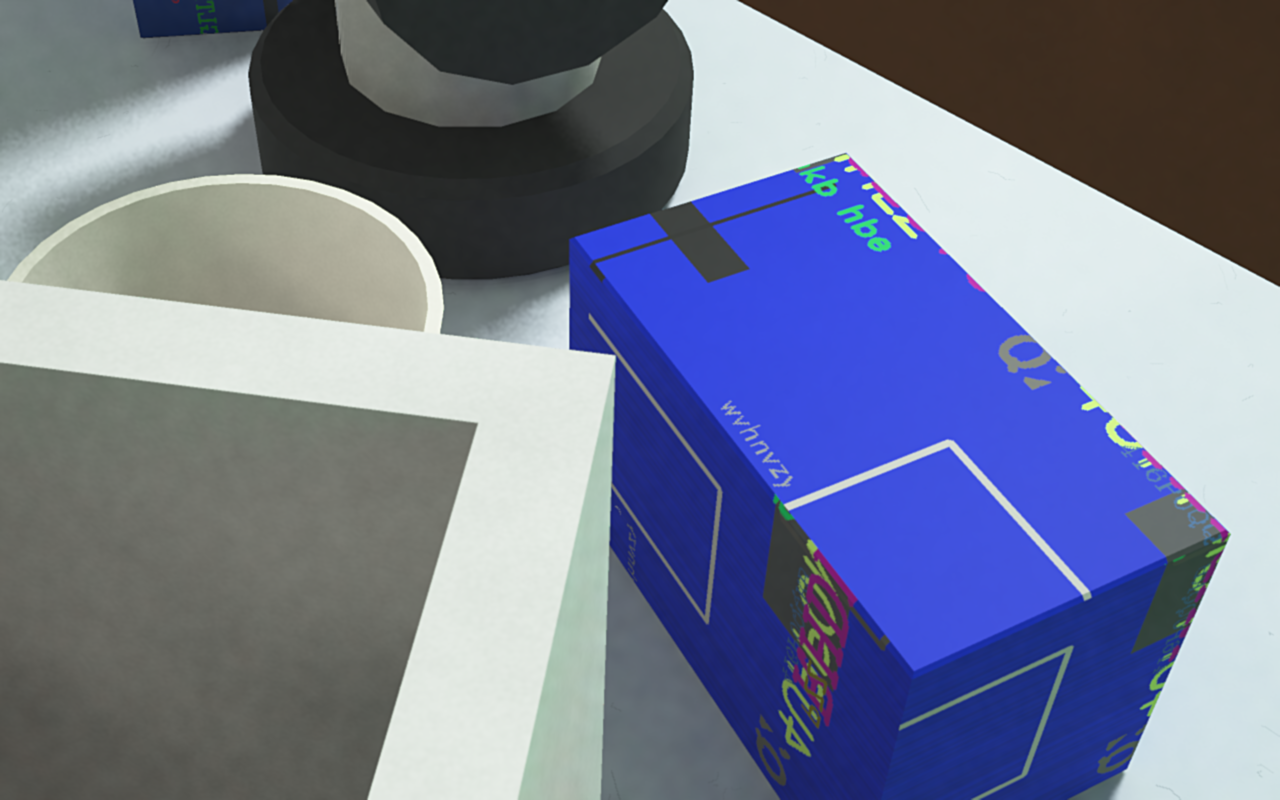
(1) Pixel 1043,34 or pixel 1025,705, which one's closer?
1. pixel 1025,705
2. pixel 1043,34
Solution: 1
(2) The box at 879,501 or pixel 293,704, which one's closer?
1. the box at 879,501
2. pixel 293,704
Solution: 2
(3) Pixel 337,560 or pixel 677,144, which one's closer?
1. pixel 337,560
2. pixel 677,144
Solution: 1
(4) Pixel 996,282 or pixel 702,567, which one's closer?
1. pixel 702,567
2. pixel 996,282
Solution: 1
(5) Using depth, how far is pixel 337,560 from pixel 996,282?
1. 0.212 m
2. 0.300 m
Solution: 2
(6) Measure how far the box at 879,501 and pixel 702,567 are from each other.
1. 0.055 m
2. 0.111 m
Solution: 1
